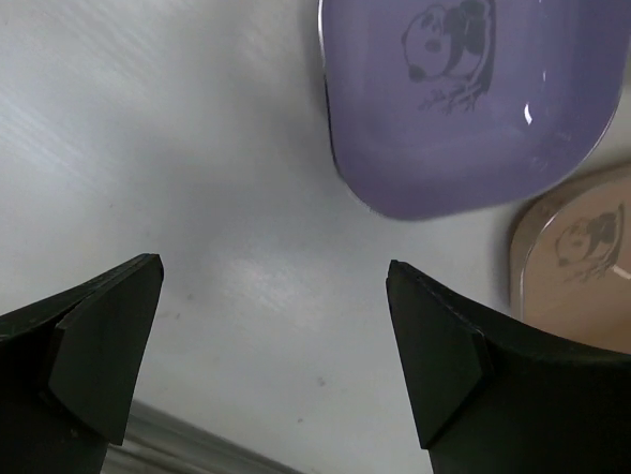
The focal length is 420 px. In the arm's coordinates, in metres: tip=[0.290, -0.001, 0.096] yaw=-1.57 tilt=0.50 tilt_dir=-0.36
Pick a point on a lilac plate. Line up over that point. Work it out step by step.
Lilac plate: at (475, 71)
Going straight down, the gripper lands at: (248, 187)
Gap right in the picture ~ 0.120 m
Gap up in the picture ~ 0.059 m
Picture right, in the arm's axes = (cos(yaw), sin(yaw)) = (cos(-1.57), sin(-1.57)) = (0.001, -1.000)
Picture up, in the arm's axes = (-sin(yaw), cos(yaw)) = (1.000, 0.001)
Move = gap right * picture right + gap up * picture up = 0.120 * (0.001, -1.000) + 0.059 * (1.000, 0.001) = (0.059, -0.120) m
Target = tip + move = (0.290, -0.001) + (0.059, -0.120) = (0.349, -0.121) m
Distance to move = sqrt(0.059**2 + (-0.120)**2) = 0.134 m
Lined up before the move (within 0.02 m)? 0.134 >= 0.02, so no
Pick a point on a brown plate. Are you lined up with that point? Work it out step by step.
Brown plate: at (570, 254)
Going straight down, the gripper lands at: (248, 187)
Gap right in the picture ~ 0.216 m
Gap up in the picture ~ -0.060 m
Picture right, in the arm's axes = (cos(yaw), sin(yaw)) = (cos(-1.57), sin(-1.57)) = (0.001, -1.000)
Picture up, in the arm's axes = (-sin(yaw), cos(yaw)) = (1.000, 0.001)
Move = gap right * picture right + gap up * picture up = 0.216 * (0.001, -1.000) + (-0.060) * (1.000, 0.001) = (-0.060, -0.216) m
Target = tip + move = (0.290, -0.001) + (-0.060, -0.216) = (0.230, -0.217) m
Distance to move = sqrt((-0.060)**2 + (-0.216)**2) = 0.224 m
Lined up (within 0.02 m)? 0.224 >= 0.02, so no
